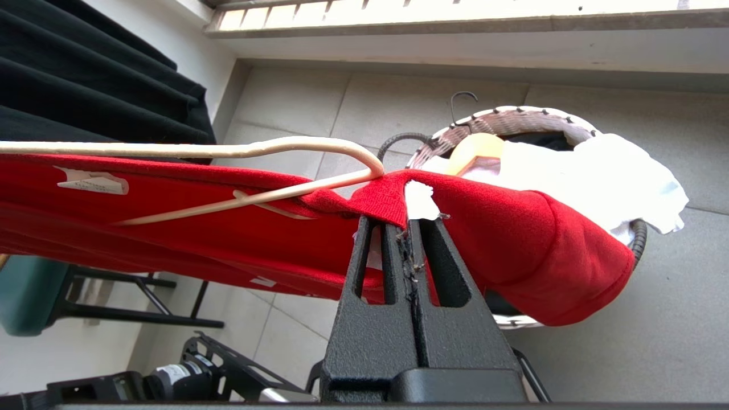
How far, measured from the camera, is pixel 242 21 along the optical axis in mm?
1235

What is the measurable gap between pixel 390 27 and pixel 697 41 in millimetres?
590

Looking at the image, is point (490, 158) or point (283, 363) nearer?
point (490, 158)

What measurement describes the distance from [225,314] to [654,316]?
4.287 ft

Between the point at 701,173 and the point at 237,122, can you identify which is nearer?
the point at 701,173

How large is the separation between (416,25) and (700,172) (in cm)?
66.0

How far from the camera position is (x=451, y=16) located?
2.588ft

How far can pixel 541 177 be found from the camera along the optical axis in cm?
56.1

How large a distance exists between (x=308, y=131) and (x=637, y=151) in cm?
105.6

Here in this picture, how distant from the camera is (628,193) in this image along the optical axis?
0.47 m

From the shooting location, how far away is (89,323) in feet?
4.62

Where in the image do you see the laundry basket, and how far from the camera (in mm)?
[512, 120], 634 mm

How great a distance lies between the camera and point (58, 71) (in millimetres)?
545

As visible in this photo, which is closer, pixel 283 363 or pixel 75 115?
pixel 75 115

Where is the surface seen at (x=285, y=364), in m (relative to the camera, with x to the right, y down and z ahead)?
(-0.267, 0.519, 1.193)

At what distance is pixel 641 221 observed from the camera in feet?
1.49

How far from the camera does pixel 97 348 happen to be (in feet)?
4.73

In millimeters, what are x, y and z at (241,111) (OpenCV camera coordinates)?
(-552, -404, 1615)
